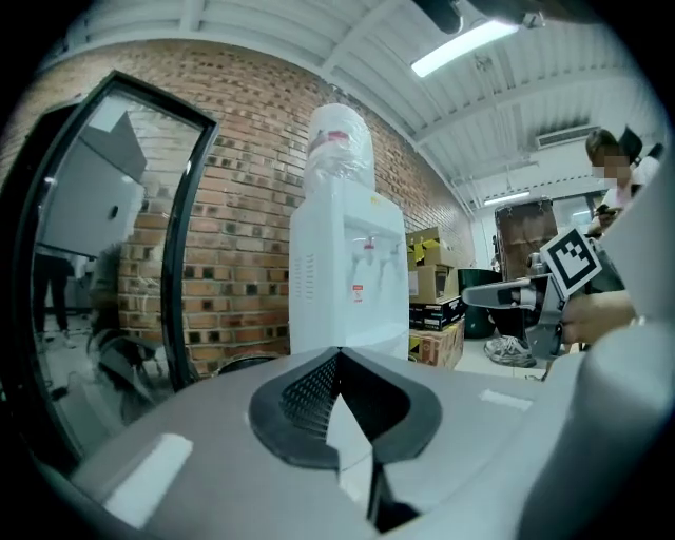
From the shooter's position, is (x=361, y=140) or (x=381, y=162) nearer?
(x=361, y=140)

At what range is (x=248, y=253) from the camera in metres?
0.591

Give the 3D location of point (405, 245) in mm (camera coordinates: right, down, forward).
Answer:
(223, -79, 497)

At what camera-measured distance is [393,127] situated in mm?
1627

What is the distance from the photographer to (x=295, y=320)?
0.466 metres

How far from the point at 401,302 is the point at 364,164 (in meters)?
0.465

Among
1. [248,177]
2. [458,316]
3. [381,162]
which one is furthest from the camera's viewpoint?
[381,162]

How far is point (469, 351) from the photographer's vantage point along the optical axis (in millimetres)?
1033

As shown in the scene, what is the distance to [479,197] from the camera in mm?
3406

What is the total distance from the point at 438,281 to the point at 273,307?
2.993 ft

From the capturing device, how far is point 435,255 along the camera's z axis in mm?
856

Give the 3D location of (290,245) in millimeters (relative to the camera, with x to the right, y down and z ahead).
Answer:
(-162, -83, 531)

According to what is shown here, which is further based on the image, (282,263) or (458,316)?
(458,316)

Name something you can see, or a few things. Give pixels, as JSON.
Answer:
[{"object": "dispenser", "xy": [348, 285]}]

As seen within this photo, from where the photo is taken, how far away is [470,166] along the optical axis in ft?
8.578

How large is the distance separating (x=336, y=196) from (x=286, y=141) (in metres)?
0.724

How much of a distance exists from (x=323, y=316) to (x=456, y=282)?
1.231 meters

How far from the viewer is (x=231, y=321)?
0.528 metres
